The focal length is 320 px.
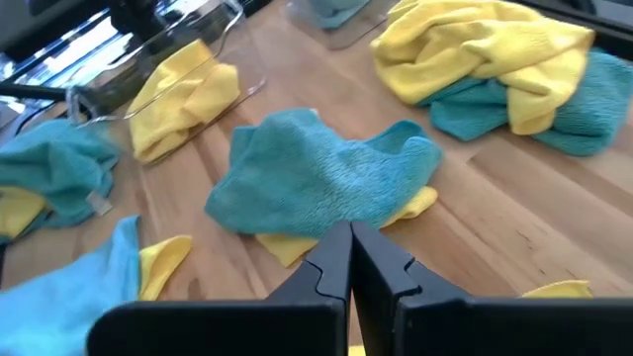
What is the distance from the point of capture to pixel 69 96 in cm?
42.8

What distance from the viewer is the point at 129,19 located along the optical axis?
51.4 centimetres

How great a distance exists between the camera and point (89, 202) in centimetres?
43.1

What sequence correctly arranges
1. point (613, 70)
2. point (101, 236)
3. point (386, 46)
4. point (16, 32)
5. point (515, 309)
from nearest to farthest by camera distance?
point (515, 309)
point (613, 70)
point (386, 46)
point (101, 236)
point (16, 32)

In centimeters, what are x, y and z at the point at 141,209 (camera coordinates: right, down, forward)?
(-23.8, 4.1, 42.1)

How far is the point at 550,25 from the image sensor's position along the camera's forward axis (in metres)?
0.301

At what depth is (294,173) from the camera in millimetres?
305

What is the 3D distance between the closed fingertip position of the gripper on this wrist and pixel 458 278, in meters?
0.186

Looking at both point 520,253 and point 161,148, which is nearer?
point 520,253

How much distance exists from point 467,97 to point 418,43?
3.52 inches

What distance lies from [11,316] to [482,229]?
431mm

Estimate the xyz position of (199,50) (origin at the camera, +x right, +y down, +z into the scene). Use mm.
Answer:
(-197, -204, 510)

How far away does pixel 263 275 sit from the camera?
12.25 inches

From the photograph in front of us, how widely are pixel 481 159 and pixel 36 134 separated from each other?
22.45 inches

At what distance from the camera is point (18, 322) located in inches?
11.42

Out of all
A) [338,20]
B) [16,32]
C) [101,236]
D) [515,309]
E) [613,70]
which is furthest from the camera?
[16,32]

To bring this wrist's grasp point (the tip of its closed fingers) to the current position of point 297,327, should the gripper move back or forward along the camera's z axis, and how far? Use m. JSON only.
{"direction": "back", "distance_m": 0.075}

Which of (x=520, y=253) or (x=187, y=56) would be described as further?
(x=187, y=56)

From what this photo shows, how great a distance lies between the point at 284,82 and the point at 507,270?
0.367 metres

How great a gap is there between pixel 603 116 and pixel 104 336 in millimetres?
348

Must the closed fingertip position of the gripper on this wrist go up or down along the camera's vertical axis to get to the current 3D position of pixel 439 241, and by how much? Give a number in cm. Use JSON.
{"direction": "down", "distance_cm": 3.6}

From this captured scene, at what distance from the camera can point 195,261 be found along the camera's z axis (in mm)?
346

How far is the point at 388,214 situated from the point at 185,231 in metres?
0.243

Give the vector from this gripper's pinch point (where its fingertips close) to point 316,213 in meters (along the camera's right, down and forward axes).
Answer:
(-0.015, 0.011, 0.164)

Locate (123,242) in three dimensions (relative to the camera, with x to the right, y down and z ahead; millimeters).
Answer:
(-232, 75, 370)

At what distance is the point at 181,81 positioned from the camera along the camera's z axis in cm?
47.7

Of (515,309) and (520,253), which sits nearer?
(515,309)
